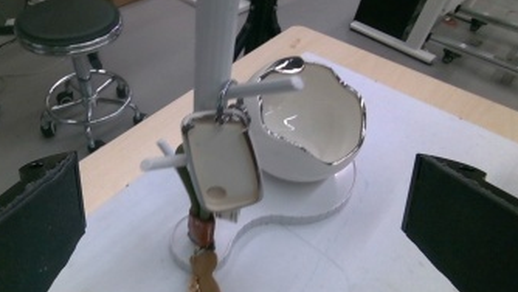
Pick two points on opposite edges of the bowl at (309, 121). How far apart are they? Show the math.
Physical span: about 12.8 cm
Edges: (305, 62), (305, 180)
Span in pixels = 180 - 62 = 118 px
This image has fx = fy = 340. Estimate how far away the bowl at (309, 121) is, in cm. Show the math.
Depth = focal length * physical span / span in pixels = 340 * 12.8 / 118 = 36.9 cm
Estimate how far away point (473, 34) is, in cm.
205.4
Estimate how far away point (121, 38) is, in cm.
182.6
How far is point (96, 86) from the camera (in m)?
1.423
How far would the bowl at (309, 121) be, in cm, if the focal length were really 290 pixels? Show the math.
Depth = focal length * physical span / span in pixels = 290 * 12.8 / 118 = 31.5 cm
